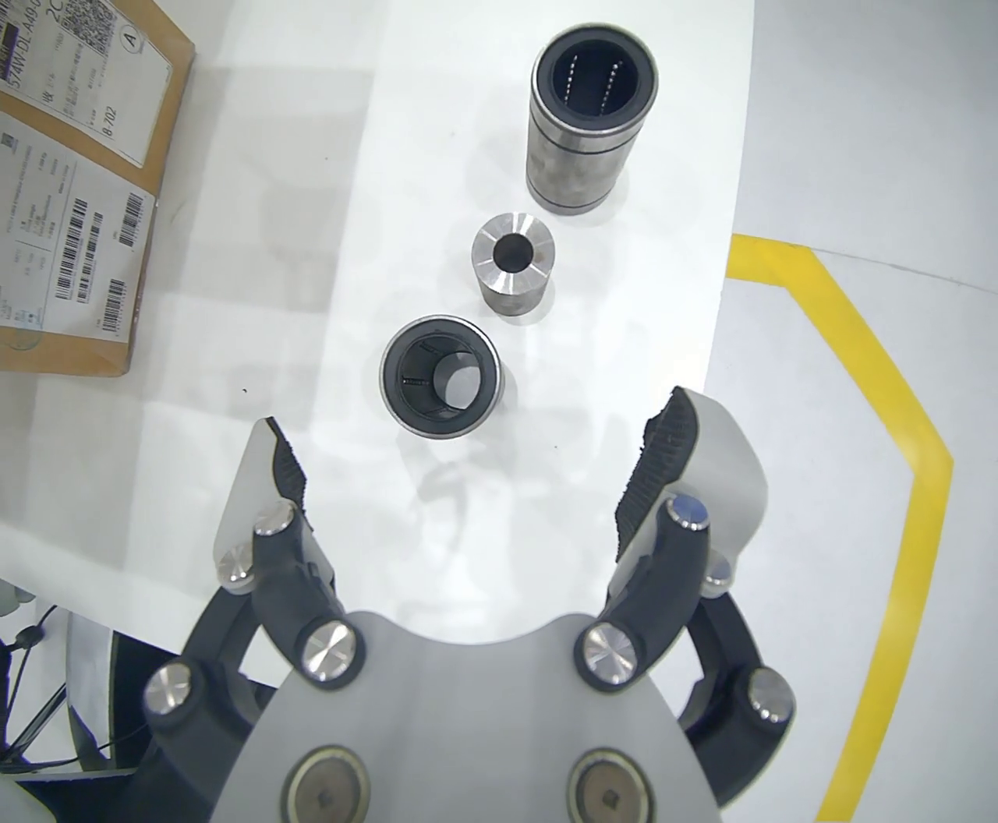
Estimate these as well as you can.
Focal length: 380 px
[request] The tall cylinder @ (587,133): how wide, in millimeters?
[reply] 47 mm
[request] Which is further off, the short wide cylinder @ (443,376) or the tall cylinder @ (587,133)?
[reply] The short wide cylinder
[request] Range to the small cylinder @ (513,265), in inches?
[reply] 6.8 in
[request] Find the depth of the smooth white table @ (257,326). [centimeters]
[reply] 23.4 cm
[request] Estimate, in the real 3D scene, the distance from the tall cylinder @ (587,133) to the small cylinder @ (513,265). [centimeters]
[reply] 6.0 cm
